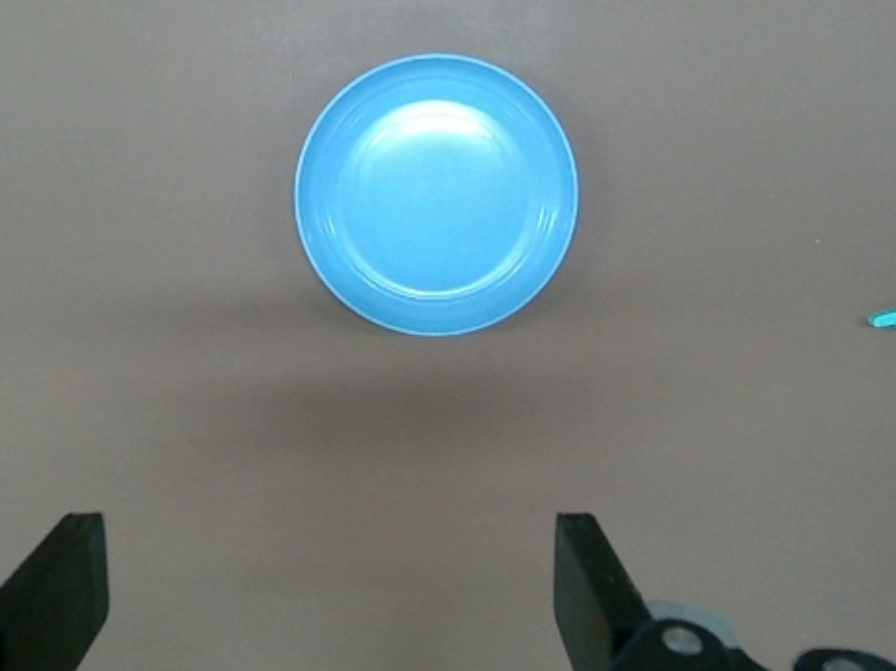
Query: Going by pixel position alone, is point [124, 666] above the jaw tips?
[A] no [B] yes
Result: A
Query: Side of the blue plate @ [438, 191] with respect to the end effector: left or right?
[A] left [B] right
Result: B
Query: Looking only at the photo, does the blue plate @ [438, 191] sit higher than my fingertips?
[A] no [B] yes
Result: B
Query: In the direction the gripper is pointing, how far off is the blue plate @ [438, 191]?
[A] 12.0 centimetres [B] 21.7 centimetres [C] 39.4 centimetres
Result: C
